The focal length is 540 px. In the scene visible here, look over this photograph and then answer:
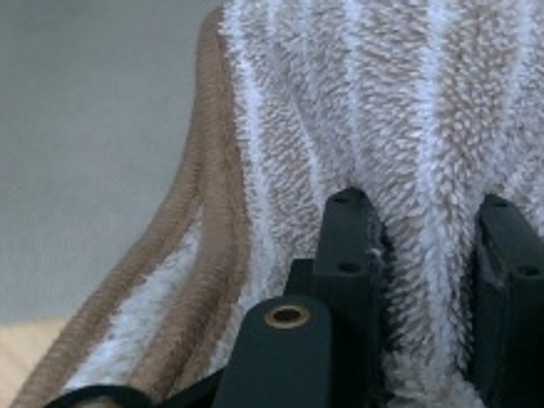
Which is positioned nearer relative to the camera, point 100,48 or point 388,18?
point 388,18

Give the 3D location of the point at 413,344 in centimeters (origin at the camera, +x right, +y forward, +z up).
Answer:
(2.3, 8.4, -2.3)

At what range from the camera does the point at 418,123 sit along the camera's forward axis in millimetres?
82

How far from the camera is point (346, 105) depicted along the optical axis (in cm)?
9.0

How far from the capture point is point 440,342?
3.26 inches

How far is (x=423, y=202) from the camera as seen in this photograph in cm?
8.1

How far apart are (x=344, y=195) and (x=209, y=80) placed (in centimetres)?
3.6

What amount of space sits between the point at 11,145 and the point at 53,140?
0.034 ft

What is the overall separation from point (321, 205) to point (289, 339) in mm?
35

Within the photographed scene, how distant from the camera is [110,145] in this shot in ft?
0.49

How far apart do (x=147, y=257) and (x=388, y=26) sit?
0.220 feet

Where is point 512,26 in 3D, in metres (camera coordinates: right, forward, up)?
(0.038, 0.081, 0.028)

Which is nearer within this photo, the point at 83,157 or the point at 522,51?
the point at 522,51

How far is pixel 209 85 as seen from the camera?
0.351 feet

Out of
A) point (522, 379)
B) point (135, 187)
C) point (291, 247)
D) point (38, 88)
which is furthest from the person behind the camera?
point (38, 88)

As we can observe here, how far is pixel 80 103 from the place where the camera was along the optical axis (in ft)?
0.53

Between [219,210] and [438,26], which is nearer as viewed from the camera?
[438,26]

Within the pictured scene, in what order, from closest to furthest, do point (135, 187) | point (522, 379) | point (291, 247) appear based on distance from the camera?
point (522, 379) → point (291, 247) → point (135, 187)

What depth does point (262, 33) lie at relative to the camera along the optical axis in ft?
0.34

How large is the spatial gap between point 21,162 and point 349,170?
0.313 feet

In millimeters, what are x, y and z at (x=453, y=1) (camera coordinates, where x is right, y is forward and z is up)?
(27, 79, 31)

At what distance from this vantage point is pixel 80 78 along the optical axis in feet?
0.54
